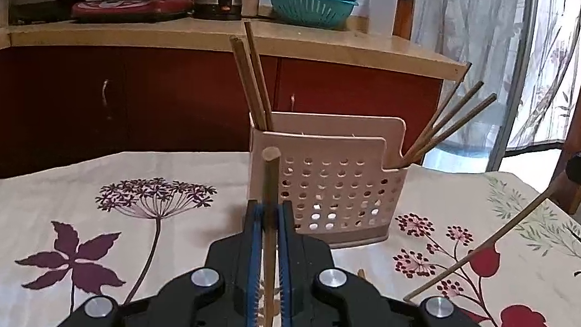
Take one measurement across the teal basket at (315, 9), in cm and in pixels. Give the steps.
Real size ~ 24.0 cm
Edge pixels: (271, 3), (351, 12)
Size in the image = sqrt((351 - 271)**2 + (12 - 3)**2) = 81 px
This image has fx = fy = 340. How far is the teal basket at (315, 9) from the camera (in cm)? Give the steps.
Distance = focal length * real size / size in the image = 340 * 24.0 / 81 = 100.7 cm
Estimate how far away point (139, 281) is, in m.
0.306
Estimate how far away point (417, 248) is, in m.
0.390
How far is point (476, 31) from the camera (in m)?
1.351
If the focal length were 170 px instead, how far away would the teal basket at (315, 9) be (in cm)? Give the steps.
Distance = focal length * real size / size in the image = 170 * 24.0 / 81 = 50.4 cm
